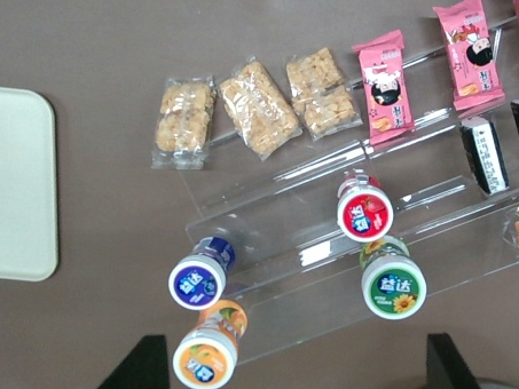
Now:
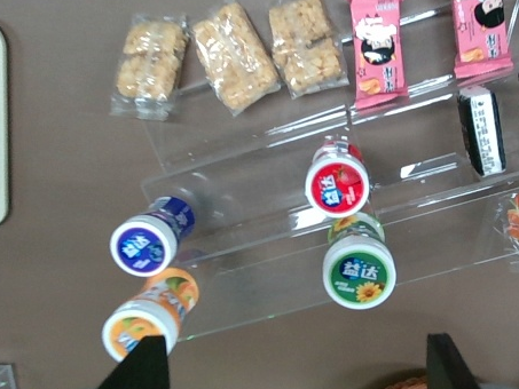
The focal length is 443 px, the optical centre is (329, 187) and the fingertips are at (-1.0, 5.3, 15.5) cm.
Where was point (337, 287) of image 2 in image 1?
[376, 301]
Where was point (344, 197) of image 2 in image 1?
[372, 223]
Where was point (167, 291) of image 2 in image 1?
[223, 320]
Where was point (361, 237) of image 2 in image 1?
[392, 256]
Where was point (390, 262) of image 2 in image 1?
[420, 275]
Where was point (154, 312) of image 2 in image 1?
[217, 339]
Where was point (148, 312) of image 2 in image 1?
[212, 339]
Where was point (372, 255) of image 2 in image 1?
[405, 271]
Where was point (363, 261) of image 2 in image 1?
[397, 276]
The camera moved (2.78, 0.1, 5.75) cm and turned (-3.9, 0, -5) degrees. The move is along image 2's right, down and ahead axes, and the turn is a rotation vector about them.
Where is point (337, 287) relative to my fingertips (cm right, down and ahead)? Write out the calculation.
Match in image 1: (376, 301)
Lens distortion: small
With the camera's turn undone = (376, 301) rotated by (3.9, 0, 5) degrees = (367, 273)
Shift in x = 367 - 337 = 30 px
Pixels from centre = 367 - 329 = 38 px
Depth = (focal length · move right - pixels from centre · move ahead) / shift = (443 · 2.78 - 38 · 5.75) / 30 = (1231.54 - 218.5) / 30 = 1013.04 / 30 = 33.8 cm
Right of the camera = (x - centre x) · depth / focal length = (337 - 329) · 33.8 / 443 = 0.6 cm
Down from the camera = (y - centre y) · depth / focal length = (287 - 187) · 33.8 / 443 = 7.6 cm
Offset = (right, down, depth) - fingertips = (0.6, 7.6, 33.8) - (-1.0, 5.3, 15.5) = (1.6, 2.3, 18.3) cm
Between the fingers? no
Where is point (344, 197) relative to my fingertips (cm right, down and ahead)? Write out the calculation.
Match in image 1: (372, 223)
Lens distortion: small
With the camera's turn undone = (372, 223) rotated by (3.9, 0, 5) degrees = (370, 196)
Shift in x = 370 - 344 = 26 px
Pixels from centre = 370 - 329 = 41 px
Depth = (focal length · move right - pixels from centre · move ahead) / shift = (443 · 2.78 - 41 · 5.75) / 26 = (1231.54 - 235.75) / 26 = 995.79 / 26 = 38.3 cm
Right of the camera = (x - centre x) · depth / focal length = (344 - 329) · 38.3 / 443 = 1.3 cm
Down from the camera = (y - centre y) · depth / focal length = (197 - 187) · 38.3 / 443 = 0.9 cm
Offset = (right, down, depth) - fingertips = (1.3, 0.9, 38.3) - (-1.0, 5.3, 15.5) = (2.3, -4.4, 22.8) cm
Between the fingers? no
